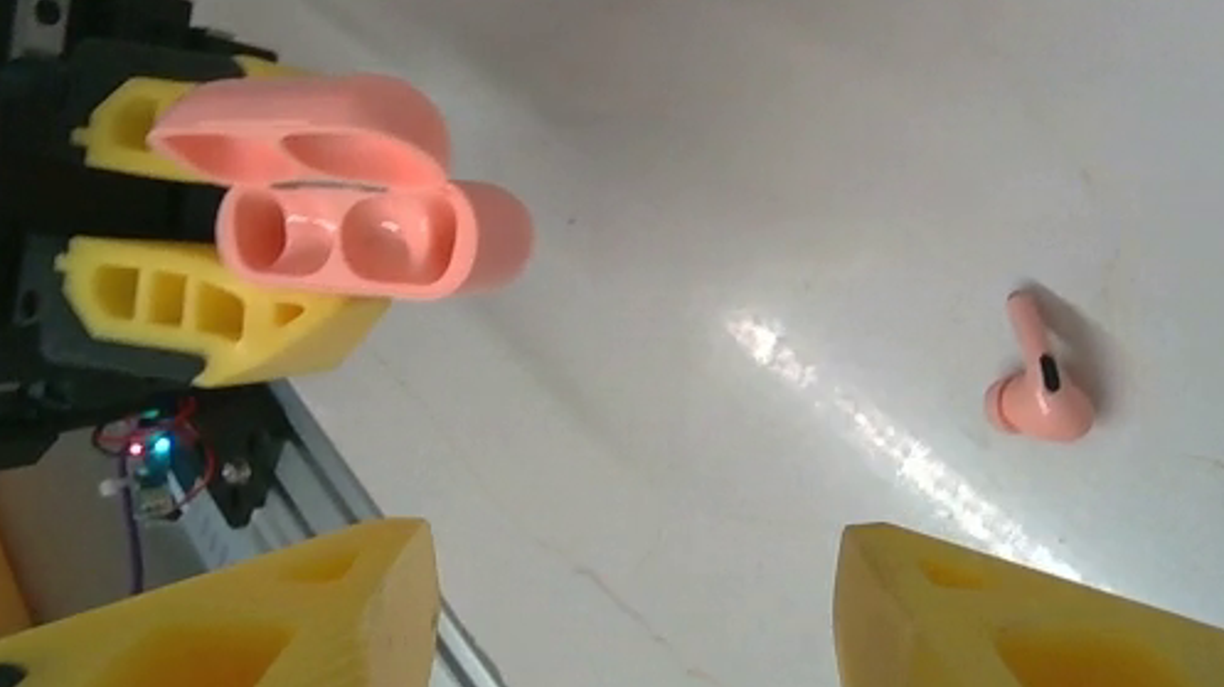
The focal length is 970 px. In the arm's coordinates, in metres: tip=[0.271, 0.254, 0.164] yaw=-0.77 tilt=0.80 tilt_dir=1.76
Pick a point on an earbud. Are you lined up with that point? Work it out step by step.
Earbud: pixel (1035, 402)
Spot straight below the gripper: (1068, 366)
Error right in the picture ≈ -0.005 m
Error up in the picture ≈ -0.008 m
Picture right, in the arm's axes = (cos(yaw), sin(yaw)) = (cos(-0.77), sin(-0.77)) = (0.718, -0.696)
Picture up, in the arm's axes = (-sin(yaw), cos(yaw)) = (0.696, 0.718)
Move = error right × picture right + error up × picture up = -0.005 × (0.718, -0.696) + (-0.008) × (0.696, 0.718) = (-0.009, -0.002) m
Goal = tip + move = (0.271, 0.254) + (-0.009, -0.002) = (0.262, 0.252) m
Distance to move = √((-0.009)² + (-0.002)²) = 0.009 m
Lined up (within 0.02 m)? 0.009 < 0.02, so yes
